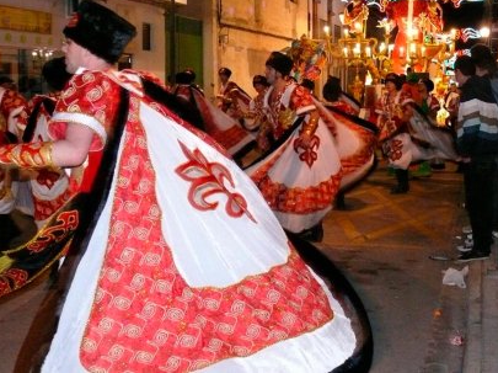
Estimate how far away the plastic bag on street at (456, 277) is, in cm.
717.0
